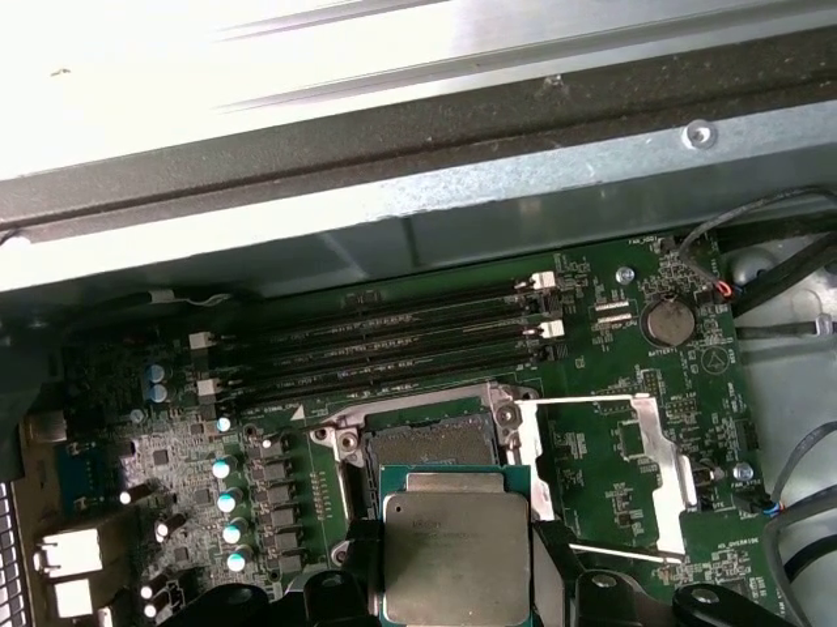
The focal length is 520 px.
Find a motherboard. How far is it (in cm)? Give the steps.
Location: (245, 423)
Edge pixels: (70, 517), (751, 418)
Span in the image = √((751 - 70)² + (517 - 418)²) = 688 px
Real span ≈ 30.2 cm
Distance from the camera = focal length × real span / span in the image = 520 × 30.2 / 688 = 22.8 cm
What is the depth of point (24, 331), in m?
0.18
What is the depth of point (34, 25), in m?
0.27
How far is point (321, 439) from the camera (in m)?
0.23
